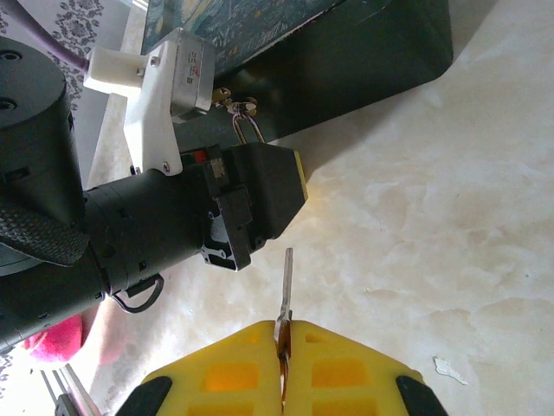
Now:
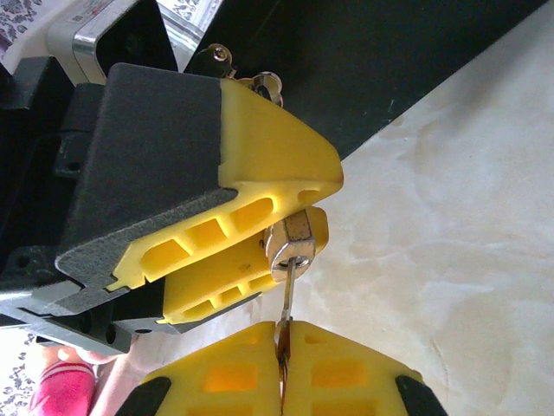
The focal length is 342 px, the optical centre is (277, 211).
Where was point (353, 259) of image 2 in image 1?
[325, 179]
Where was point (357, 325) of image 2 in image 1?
[332, 213]
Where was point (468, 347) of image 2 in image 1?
[389, 210]
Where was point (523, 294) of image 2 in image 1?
[410, 183]
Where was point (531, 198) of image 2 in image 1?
[414, 140]
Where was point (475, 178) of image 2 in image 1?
[389, 130]
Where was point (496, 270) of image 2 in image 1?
[400, 174]
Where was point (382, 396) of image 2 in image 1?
on the gripper
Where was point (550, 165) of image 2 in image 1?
[421, 124]
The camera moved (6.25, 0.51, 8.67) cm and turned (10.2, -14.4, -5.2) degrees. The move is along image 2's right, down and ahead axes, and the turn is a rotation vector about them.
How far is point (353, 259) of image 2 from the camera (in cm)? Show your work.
Same point in image 1: (325, 179)
Lens distortion: small
Corrected for the turn = (325, 179) rotated by (-10.2, 14.4, 5.2) degrees = (418, 249)
Disparity in x = 418 - 353 = 65 px
Pixels from centre = 418 - 277 = 141 px
Depth = (focal length * move right - pixels from centre * move ahead) / disparity = (342 * 6.25 - 141 * 8.67) / 65 = (2137.5 - 1222.47) / 65 = 915.03 / 65 = 14.1 cm
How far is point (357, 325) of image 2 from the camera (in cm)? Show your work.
Same point in image 1: (332, 213)
Lens distortion: small
Corrected for the turn = (332, 213) rotated by (-10.2, 14.4, 5.2) degrees = (425, 287)
Disparity in x = 425 - 357 = 68 px
Pixels from centre = 425 - 277 = 148 px
Depth = (focal length * move right - pixels from centre * move ahead) / disparity = (342 * 6.25 - 148 * 8.67) / 68 = (2137.5 - 1283.16) / 68 = 854.34 / 68 = 12.6 cm
